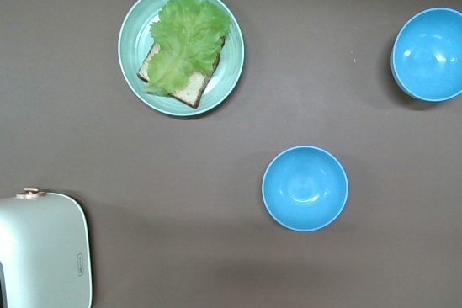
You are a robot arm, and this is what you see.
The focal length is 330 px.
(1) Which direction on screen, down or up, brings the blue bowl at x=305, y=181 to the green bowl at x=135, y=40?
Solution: Up
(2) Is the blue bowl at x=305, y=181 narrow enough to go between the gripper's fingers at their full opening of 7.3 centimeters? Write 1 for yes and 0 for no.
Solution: 0
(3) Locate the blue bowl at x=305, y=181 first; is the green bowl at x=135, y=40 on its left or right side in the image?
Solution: Left
